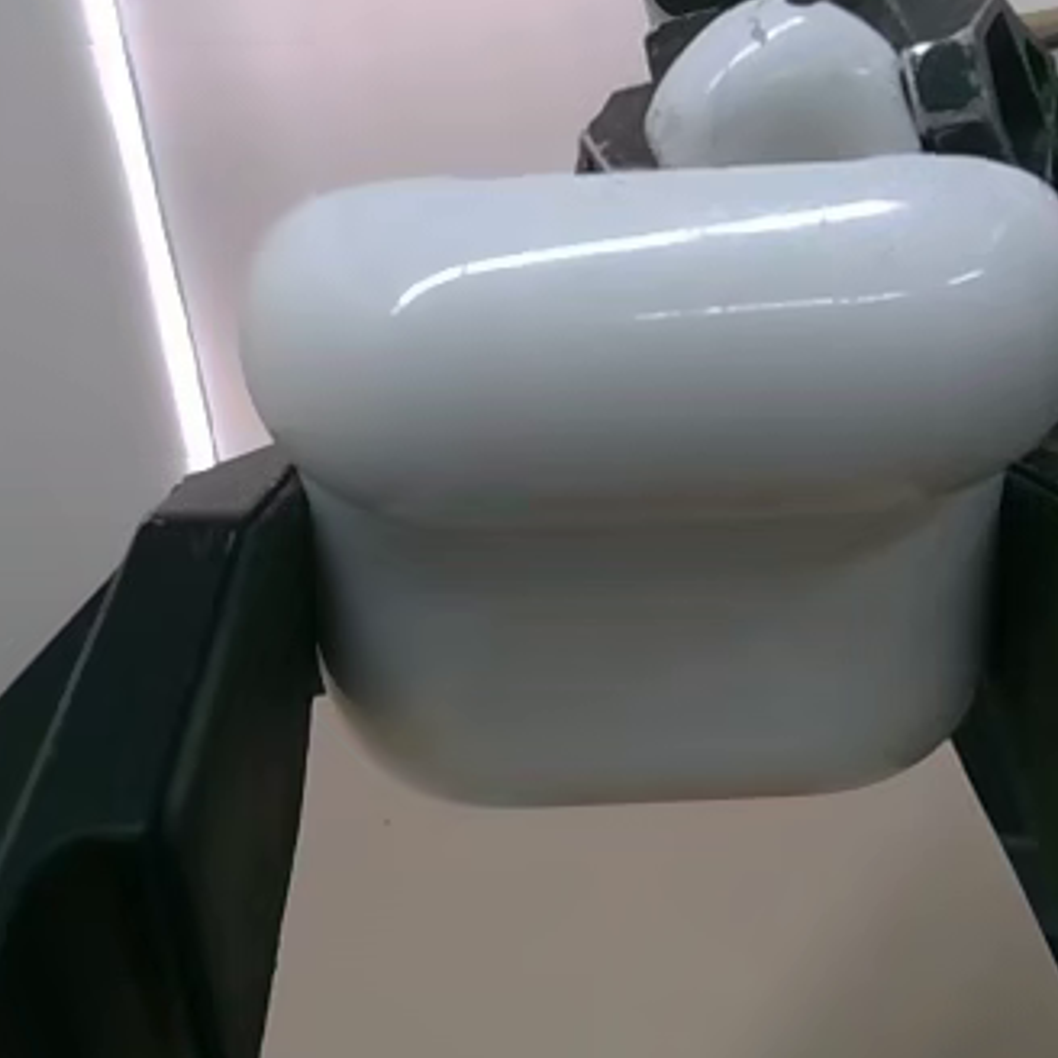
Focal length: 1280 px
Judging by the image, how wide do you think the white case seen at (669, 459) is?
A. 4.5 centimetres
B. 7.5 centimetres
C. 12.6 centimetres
A

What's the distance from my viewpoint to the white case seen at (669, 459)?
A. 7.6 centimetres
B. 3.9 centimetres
A

